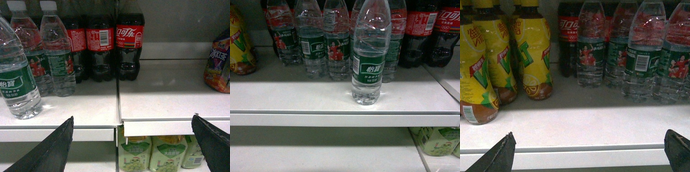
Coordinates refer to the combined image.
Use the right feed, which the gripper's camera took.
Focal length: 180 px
How much more forward travel do the fingers need to be level with the cola bottle @ [568, 33] in cm?
39.7 cm.
aim check on the cola bottle @ [568, 33], tolerance 1 cm
Reply YES or NO.
NO.
